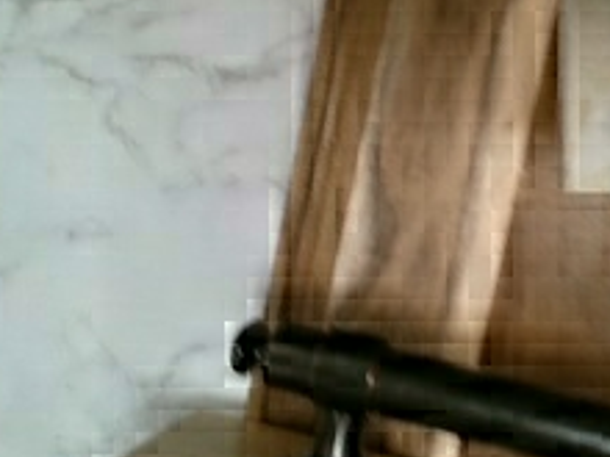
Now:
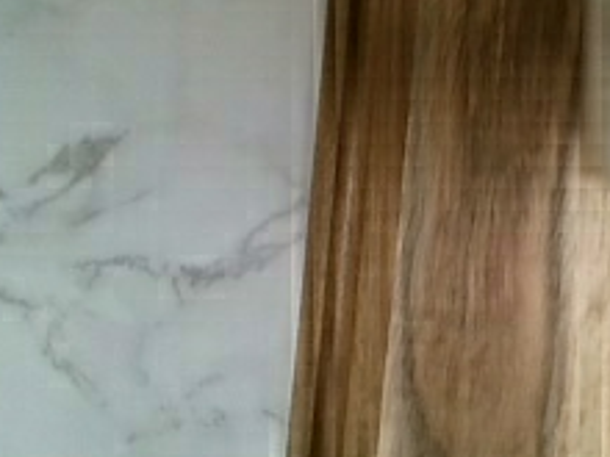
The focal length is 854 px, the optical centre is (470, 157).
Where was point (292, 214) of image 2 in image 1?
[302, 40]
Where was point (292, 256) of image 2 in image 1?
[298, 70]
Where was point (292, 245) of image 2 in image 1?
[300, 62]
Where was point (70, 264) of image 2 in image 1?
[130, 56]
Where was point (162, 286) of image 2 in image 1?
[199, 80]
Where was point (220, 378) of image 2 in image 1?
[236, 151]
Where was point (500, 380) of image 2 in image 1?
[439, 166]
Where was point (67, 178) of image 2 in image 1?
out of view
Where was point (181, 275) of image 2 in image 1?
[215, 74]
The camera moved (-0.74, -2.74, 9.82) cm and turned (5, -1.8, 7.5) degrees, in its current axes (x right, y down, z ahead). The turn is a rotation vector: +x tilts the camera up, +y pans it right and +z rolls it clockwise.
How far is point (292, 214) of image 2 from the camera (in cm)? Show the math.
Match in image 1: (302, 40)
Lens distortion: small
Corrected for the turn = (302, 40) rotated by (-5, 1.8, -7.5) degrees = (322, 136)
Disparity in y = 136 - 214 = -78 px
Pixels from centre = 136 - 157 = -21 px
Depth = (focal length * move down - pixels from centre * move ahead) / disparity = (854 * (-2.74) - (-21) * 9.82) / (-78) = (-2339.96 - (-206.22)) / (-78) = -2133.74 / (-78) = 27.4 cm
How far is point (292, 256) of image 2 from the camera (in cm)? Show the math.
Match in image 1: (298, 70)
Lens distortion: small
Corrected for the turn = (298, 70) rotated by (-5, 1.8, -7.5) degrees = (321, 166)
Disparity in y = 166 - 256 = -90 px
Pixels from centre = 166 - 157 = 9 px
Depth = (focal length * move down - pixels from centre * move ahead) / disparity = (854 * (-2.74) - 9 * 9.82) / (-90) = (-2339.96 - 88.38) / (-90) = -2428.34 / (-90) = 27.0 cm
